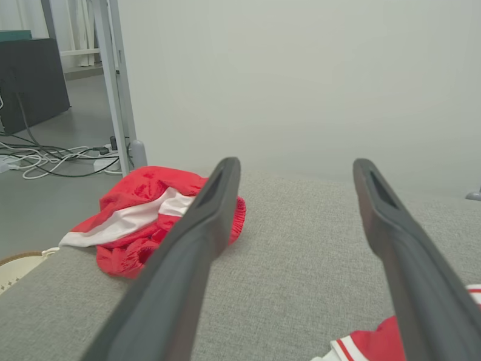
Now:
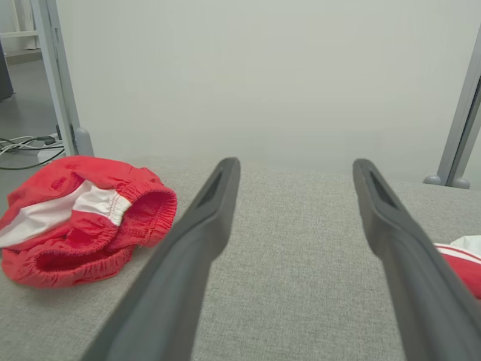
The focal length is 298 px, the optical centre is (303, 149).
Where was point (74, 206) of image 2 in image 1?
[160, 210]
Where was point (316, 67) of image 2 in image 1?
[358, 84]
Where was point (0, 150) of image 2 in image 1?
[60, 159]
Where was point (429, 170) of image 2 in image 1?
[472, 186]
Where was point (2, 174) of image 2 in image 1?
[62, 180]
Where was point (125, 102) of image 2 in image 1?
[178, 116]
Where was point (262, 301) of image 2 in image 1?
[327, 301]
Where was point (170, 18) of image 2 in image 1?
[222, 40]
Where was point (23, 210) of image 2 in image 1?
[117, 212]
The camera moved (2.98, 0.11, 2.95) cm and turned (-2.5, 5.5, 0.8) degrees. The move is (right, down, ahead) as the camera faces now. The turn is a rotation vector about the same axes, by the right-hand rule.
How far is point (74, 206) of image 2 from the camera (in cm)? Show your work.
Same point in image 1: (160, 210)
Lens distortion: too large to triangulate
Depth by eye ≈ 25.8 cm
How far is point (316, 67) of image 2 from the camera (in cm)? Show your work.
Same point in image 1: (358, 84)
Lens distortion: small
Corrected for the turn = (358, 84) rotated by (2.5, -5.5, -0.8) degrees = (328, 71)
Shift in x = 328 - 316 = 12 px
Pixels from centre = 328 - 303 = 25 px
Depth = (focal length × move right - pixels from centre × move ahead) / shift = (298 × 2.98 - 25 × 2.95) / 12 = (888.04 - 73.75) / 12 = 814.29 / 12 = 67.9 cm
